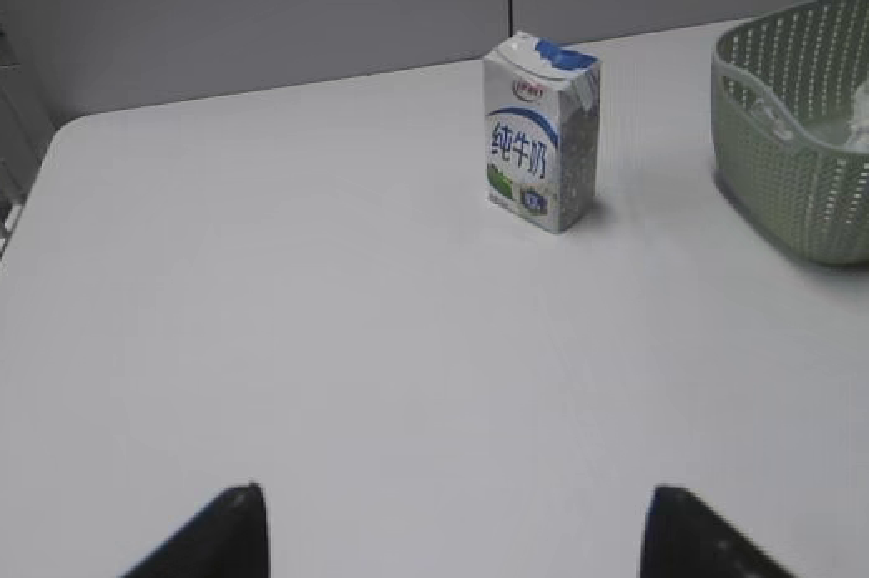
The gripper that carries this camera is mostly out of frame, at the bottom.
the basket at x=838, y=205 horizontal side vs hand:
Right
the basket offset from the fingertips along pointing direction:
31.0 cm
